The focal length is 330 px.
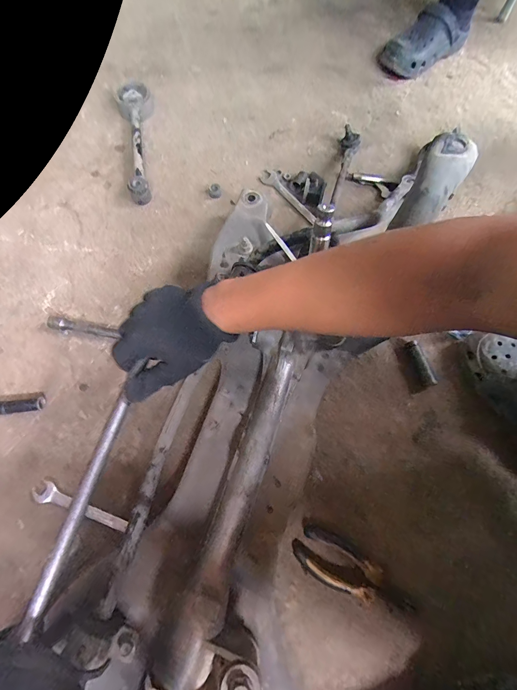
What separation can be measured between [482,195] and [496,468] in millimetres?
518

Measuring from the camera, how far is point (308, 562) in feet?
1.394

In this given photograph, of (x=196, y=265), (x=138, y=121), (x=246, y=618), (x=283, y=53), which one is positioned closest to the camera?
(x=246, y=618)

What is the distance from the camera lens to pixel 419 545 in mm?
454

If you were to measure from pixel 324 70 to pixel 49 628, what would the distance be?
1.057 m

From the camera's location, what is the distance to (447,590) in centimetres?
42.8

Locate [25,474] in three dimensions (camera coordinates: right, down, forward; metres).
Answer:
(-0.326, 0.181, 0.463)

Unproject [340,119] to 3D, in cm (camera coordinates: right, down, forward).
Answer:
(17.8, -48.9, 71.8)

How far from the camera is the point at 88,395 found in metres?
0.507

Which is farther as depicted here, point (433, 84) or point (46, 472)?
point (433, 84)

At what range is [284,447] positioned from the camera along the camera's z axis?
1.401 ft

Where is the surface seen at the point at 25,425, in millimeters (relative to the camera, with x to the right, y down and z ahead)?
(-341, 118, 485)

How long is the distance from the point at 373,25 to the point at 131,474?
1.037m

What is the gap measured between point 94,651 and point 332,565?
0.930 feet

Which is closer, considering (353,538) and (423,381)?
(353,538)

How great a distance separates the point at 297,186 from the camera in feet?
2.088

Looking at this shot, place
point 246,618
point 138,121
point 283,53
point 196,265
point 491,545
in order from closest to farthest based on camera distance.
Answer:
point 246,618, point 491,545, point 196,265, point 138,121, point 283,53

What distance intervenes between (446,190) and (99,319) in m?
0.524

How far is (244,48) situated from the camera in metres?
0.835

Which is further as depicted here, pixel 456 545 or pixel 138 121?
pixel 138 121

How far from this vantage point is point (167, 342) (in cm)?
32.6

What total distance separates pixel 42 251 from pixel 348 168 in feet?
1.969

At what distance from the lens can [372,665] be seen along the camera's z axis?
395mm
